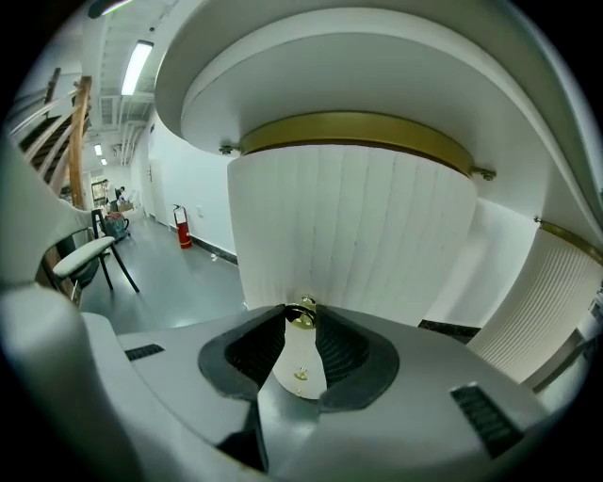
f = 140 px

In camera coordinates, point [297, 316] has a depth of 4.2 inches.
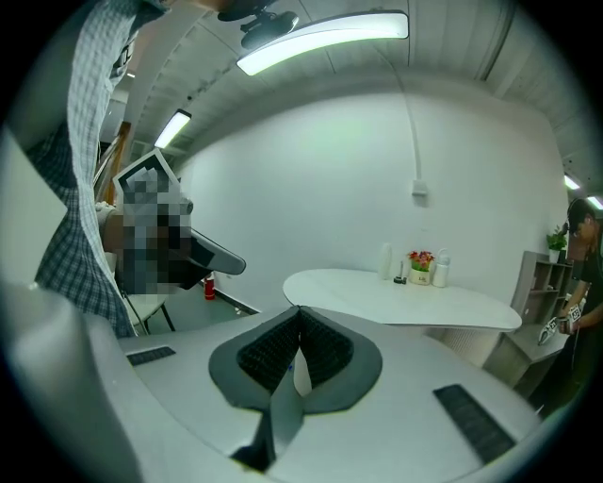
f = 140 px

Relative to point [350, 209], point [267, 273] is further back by 13.3 inches.
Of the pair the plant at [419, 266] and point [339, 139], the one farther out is point [339, 139].
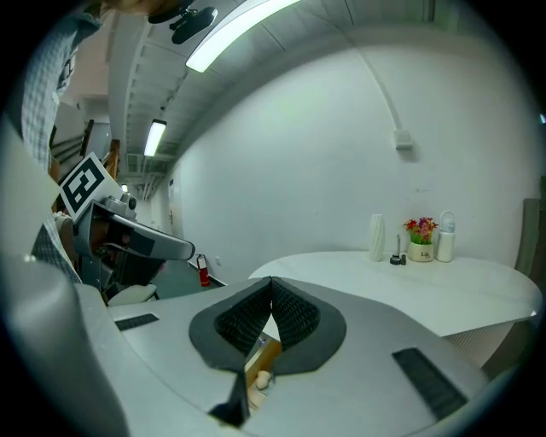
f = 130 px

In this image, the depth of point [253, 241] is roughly 42.2 inches.
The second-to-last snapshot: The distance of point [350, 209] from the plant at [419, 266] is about 22.0 inches.
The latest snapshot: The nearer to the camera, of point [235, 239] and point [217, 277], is point [235, 239].
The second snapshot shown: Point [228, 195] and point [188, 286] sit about 63.0 inches from each other.
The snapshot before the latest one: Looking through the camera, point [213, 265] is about 5.9 inches away.
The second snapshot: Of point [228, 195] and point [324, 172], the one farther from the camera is point [228, 195].
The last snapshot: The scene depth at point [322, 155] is 27.3 inches.
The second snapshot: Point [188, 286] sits 6.1 inches from the camera.
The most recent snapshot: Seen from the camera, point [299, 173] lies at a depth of 31.0 inches.
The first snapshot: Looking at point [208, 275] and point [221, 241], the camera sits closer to point [208, 275].
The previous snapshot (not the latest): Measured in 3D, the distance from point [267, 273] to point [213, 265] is 46.2 inches.
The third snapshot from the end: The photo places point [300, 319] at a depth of 4.2 inches.
